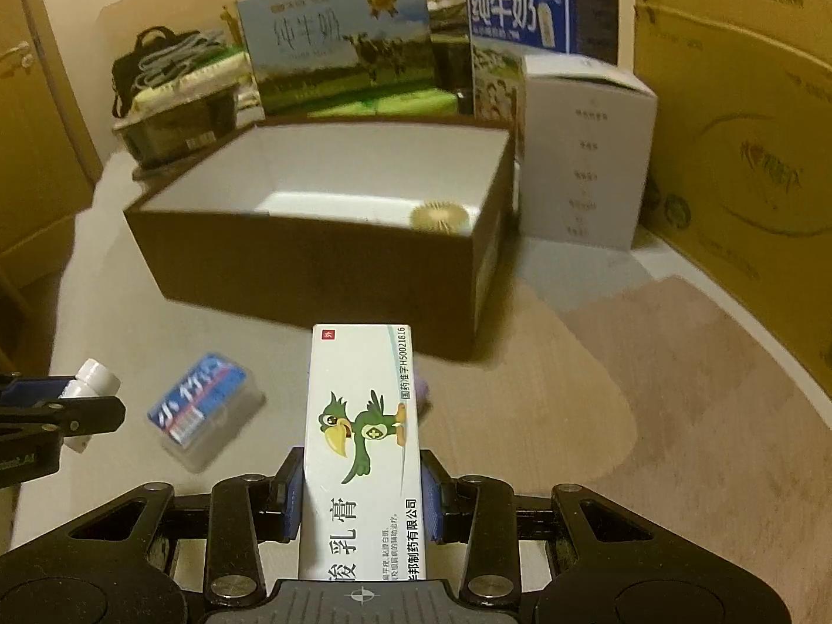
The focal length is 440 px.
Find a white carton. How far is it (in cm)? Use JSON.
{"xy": [361, 516], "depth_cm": 11.6}
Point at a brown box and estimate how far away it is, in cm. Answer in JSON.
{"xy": [302, 222], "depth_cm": 29.4}
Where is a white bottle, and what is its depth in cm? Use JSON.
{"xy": [93, 378], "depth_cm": 19.3}
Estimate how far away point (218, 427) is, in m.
0.306
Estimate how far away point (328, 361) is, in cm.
14.4
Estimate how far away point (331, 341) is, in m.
0.148
